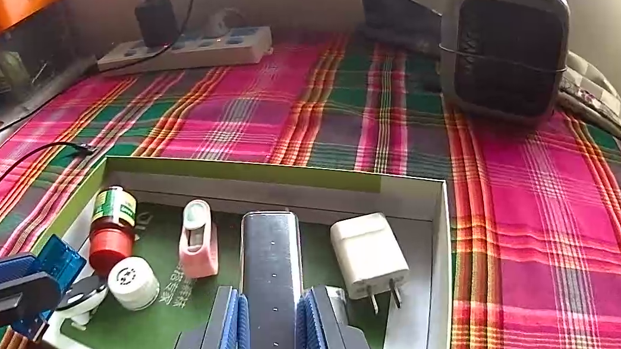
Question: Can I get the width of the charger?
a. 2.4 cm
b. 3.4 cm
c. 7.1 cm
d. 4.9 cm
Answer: b

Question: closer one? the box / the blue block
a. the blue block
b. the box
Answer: a

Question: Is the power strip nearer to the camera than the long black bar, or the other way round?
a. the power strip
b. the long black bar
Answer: b

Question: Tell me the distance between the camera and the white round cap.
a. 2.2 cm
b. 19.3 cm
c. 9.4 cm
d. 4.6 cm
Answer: b

